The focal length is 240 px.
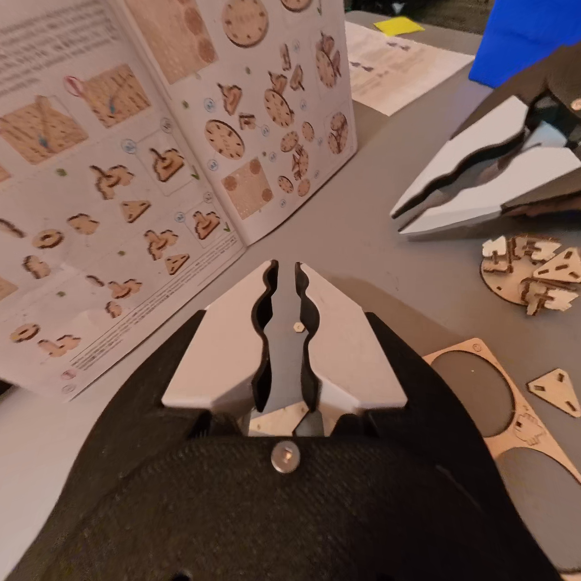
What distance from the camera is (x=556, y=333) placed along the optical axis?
17.9cm

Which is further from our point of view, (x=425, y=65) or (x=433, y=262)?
(x=425, y=65)

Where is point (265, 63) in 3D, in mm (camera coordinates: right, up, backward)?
(-18, 164, -176)

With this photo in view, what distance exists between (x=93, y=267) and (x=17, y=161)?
0.06 meters

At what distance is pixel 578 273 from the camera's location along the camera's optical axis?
17.2cm

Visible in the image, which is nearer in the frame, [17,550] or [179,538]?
[179,538]

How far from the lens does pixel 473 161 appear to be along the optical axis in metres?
0.18

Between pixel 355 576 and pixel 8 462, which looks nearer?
pixel 355 576

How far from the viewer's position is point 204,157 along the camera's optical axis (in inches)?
6.91

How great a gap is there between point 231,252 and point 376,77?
0.38 m

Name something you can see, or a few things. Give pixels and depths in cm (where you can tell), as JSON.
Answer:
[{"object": "grey desk", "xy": [361, 251], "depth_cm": 22.5}, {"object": "open instruction booklet", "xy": [188, 141], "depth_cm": 16.6}, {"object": "half-built round wooden assembly", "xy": [534, 276]}]

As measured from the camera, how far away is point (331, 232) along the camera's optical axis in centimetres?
23.7

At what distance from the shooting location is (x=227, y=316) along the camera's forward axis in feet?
0.31

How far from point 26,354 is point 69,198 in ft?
0.33

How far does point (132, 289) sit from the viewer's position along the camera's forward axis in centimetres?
17.5

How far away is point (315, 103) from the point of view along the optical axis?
0.717 ft

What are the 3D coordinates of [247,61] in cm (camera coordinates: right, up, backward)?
(-3.0, 15.7, -16.8)

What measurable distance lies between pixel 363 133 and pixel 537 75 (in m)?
0.18
